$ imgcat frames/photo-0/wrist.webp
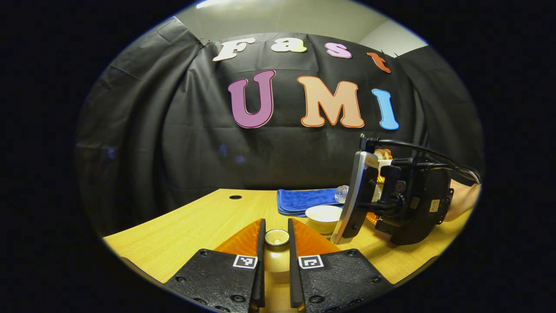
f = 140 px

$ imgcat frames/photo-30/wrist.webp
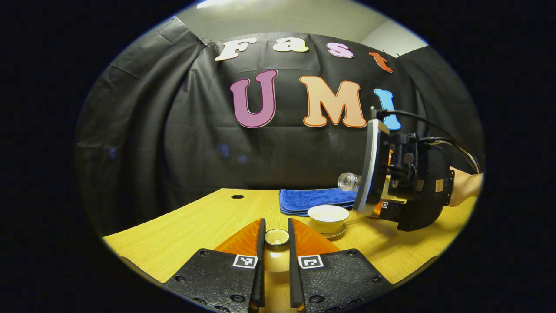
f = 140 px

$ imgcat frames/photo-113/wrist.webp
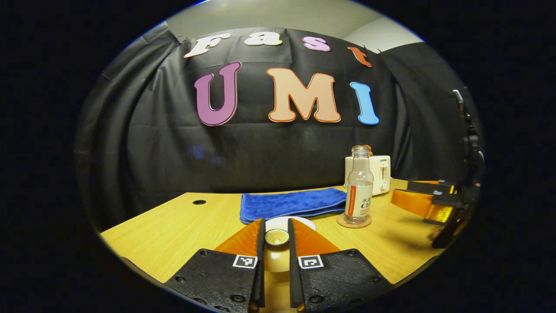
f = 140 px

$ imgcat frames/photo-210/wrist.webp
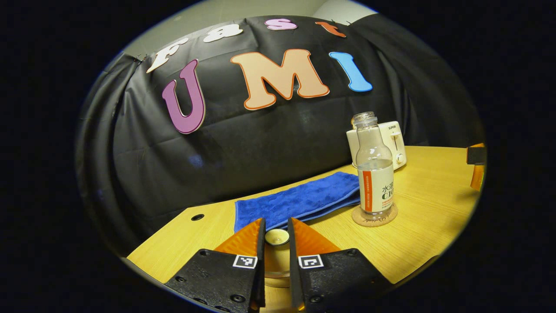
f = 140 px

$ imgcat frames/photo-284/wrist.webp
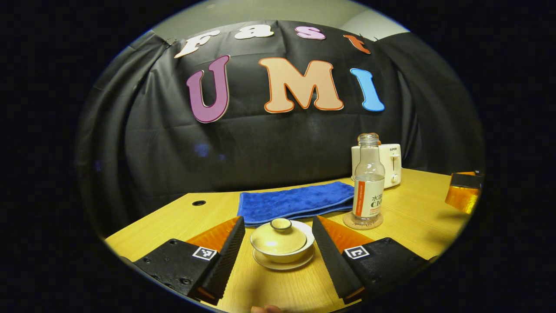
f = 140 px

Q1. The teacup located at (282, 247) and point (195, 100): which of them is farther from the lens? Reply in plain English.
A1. As for the teacup located at (282, 247) and point (195, 100), the farther away is point (195, 100).

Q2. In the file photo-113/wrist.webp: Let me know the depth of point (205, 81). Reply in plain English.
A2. The camera sees point (205, 81) at a depth of 19.2in.

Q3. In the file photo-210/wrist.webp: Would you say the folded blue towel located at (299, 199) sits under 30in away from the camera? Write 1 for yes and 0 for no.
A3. 1

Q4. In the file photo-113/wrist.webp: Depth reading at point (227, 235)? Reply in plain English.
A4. From the lens, point (227, 235) is about 9.1in away.

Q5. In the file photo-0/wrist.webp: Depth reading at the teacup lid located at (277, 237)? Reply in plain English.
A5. Measured from the camera, the teacup lid located at (277, 237) is 4.5in away.

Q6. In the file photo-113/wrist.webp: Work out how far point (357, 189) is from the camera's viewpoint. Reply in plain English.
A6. The distance from the camera to point (357, 189) is 9.6in.

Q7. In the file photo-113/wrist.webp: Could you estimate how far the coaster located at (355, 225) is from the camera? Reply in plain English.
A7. The depth of the coaster located at (355, 225) is 9.3in.

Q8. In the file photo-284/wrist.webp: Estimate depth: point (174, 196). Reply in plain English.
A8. Seen from the camera, point (174, 196) lies at a depth of 19.8in.

